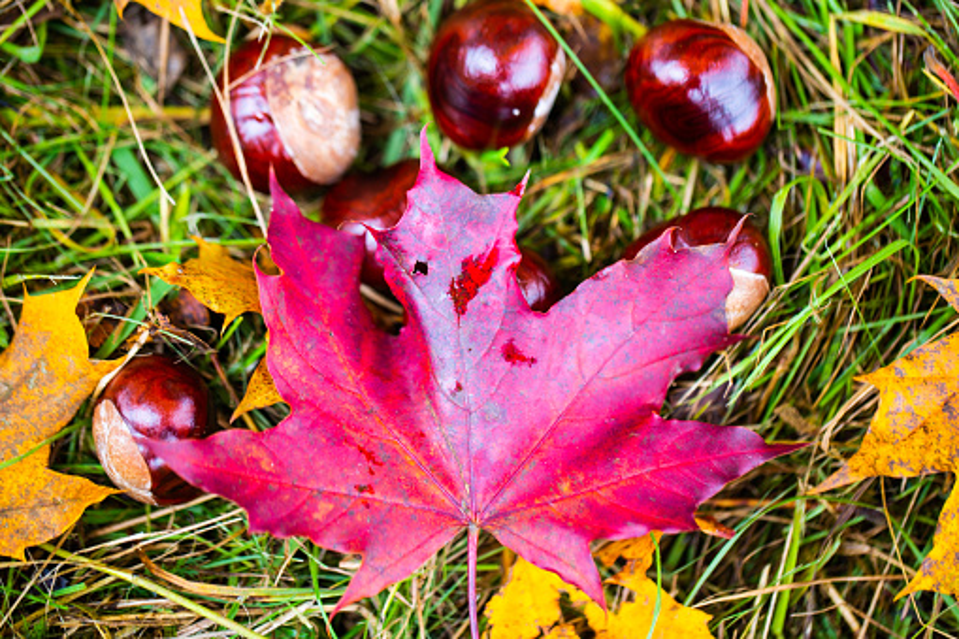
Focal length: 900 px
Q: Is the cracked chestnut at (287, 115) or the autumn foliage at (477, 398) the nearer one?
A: The autumn foliage
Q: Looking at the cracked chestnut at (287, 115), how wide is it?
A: About 0.035 meters
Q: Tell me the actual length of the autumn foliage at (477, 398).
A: About 0.120 meters
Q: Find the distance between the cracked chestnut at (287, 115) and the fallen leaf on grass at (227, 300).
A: About 0.048 meters
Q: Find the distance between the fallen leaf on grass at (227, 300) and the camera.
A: About 0.185 meters
